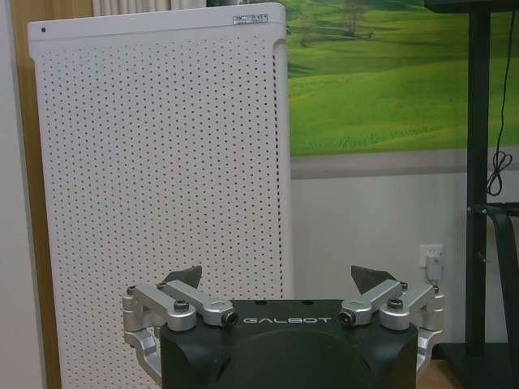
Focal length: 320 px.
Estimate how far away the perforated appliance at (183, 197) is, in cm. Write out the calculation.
Actual span: about 55.3 cm
Edges: (47, 209), (290, 188)
Span in pixels = sqrt((290 - 47)^2 + (209 - 188)^2) = 244 px
Distance from the camera = focal length * actual span / span in pixels = 320 * 55.3 / 244 = 72.5 cm
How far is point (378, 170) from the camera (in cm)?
116.4
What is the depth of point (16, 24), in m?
0.75
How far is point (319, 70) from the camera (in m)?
1.16
